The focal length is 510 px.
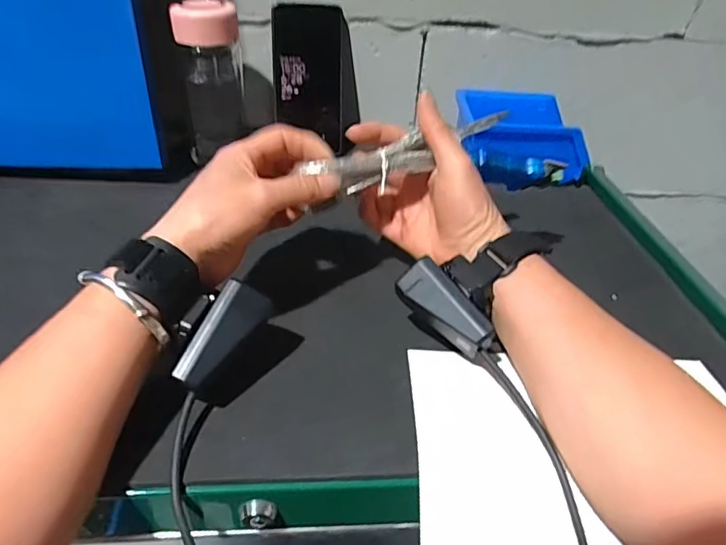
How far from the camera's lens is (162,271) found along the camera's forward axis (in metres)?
0.281

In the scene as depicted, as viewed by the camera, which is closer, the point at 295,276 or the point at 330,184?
the point at 330,184

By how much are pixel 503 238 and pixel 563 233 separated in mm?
176

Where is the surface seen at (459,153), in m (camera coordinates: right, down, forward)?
(0.068, -0.084, 0.360)

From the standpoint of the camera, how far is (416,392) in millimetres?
360

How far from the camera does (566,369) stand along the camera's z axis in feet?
0.951

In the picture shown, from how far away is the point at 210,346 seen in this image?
300 mm

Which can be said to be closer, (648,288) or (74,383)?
(74,383)

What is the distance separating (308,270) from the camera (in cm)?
43.6

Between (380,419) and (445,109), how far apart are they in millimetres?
455

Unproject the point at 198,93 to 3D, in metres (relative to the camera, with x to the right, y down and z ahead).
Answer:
(-0.173, -0.189, 0.542)

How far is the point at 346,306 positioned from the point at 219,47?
30.5cm

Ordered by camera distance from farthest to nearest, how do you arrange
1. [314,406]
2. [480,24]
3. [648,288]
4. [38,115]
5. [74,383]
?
[38,115] → [480,24] → [648,288] → [314,406] → [74,383]

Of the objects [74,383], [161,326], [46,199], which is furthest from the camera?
[46,199]

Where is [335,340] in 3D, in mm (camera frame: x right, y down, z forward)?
(-20, 49, 370)

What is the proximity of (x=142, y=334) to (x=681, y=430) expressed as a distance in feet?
0.914

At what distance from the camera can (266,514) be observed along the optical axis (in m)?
0.285

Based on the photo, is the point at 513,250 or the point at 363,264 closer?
the point at 513,250

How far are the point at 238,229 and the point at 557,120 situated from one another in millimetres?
481

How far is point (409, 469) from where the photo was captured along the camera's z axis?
289 mm

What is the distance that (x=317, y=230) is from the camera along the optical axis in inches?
19.32

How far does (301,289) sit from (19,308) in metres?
0.212

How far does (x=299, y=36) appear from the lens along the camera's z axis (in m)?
0.569
